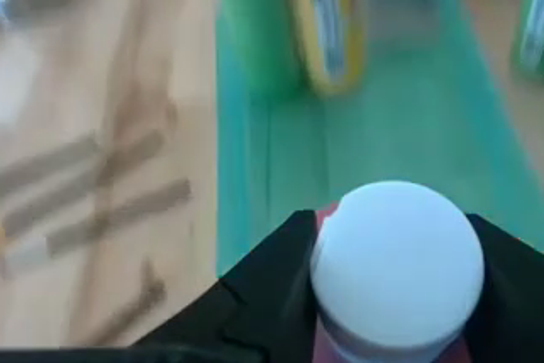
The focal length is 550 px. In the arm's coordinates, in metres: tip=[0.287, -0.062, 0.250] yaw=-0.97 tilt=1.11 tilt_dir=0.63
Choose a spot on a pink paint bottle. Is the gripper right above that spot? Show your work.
Pink paint bottle: at (395, 280)
Going straight down, the gripper lands at: (386, 237)
Error right in the picture ≈ 0.001 m
Error up in the picture ≈ -0.019 m
Picture right, in the arm's axes = (cos(yaw), sin(yaw)) = (cos(-0.97), sin(-0.97)) = (0.565, -0.825)
Picture up, in the arm's axes = (-sin(yaw), cos(yaw)) = (0.825, 0.565)
Move = error right × picture right + error up × picture up = 0.001 × (0.565, -0.825) + (-0.019) × (0.825, 0.565) = (-0.015, -0.012) m
Target = tip + move = (0.287, -0.062) + (-0.015, -0.012) = (0.272, -0.074) m
Distance to move = √((-0.015)² + (-0.012)²) = 0.019 m
Lined up (within 0.02 m)? 0.019 < 0.02, so yes
